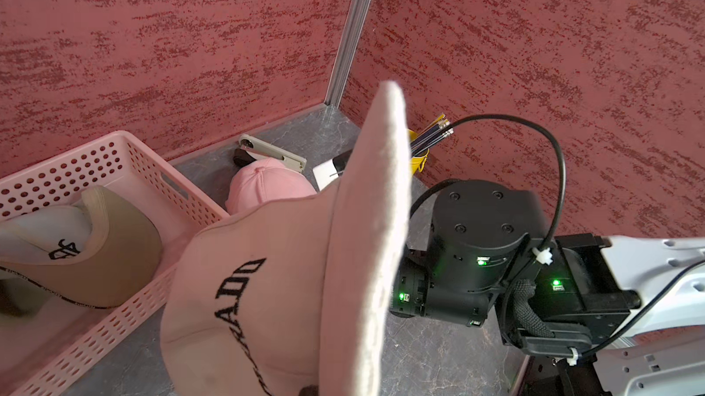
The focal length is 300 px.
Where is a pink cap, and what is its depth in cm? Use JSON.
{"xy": [264, 182], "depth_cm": 48.7}
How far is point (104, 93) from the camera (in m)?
0.448
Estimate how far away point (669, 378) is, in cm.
32.5
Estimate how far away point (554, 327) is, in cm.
22.3
